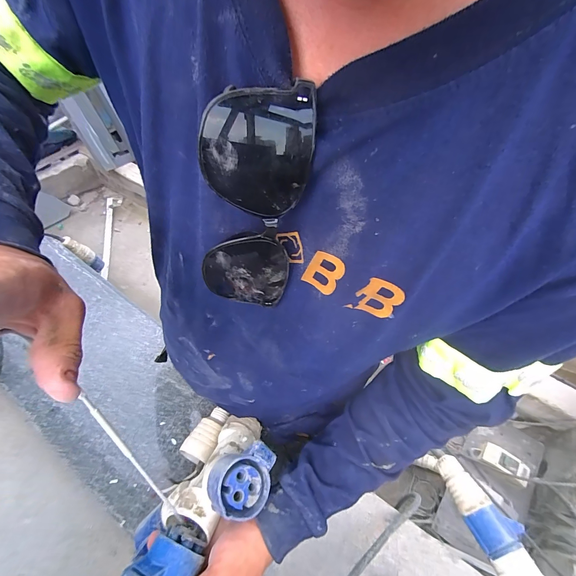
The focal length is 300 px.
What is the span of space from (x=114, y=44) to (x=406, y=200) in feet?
0.71

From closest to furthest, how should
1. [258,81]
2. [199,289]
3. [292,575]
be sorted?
[258,81] < [199,289] < [292,575]

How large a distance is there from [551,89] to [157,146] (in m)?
0.23

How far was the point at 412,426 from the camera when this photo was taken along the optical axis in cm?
28.6

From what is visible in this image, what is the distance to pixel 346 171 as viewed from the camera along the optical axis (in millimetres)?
157

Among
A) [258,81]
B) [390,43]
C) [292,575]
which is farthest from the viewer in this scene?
[292,575]

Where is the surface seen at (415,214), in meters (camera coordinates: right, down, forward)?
(0.065, -0.038, 0.155)

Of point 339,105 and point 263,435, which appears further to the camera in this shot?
point 263,435

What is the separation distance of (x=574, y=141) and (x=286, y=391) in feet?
0.88

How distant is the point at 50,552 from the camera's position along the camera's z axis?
382mm

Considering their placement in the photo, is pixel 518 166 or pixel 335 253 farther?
pixel 335 253

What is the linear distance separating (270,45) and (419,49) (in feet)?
0.21

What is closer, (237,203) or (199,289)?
(237,203)

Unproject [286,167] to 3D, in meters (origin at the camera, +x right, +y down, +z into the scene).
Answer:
(-0.001, -0.062, 0.154)

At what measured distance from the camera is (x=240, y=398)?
0.34 metres

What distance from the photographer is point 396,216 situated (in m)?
0.16

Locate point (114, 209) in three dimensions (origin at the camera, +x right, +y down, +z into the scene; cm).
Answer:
(-103.4, -46.6, 178.9)

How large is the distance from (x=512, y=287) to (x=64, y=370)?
252 mm

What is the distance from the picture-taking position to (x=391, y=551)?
0.40m

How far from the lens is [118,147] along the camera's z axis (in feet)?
5.69

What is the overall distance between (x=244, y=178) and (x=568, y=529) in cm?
127.5

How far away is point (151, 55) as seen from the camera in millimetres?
178

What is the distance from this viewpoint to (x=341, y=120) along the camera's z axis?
0.479 feet
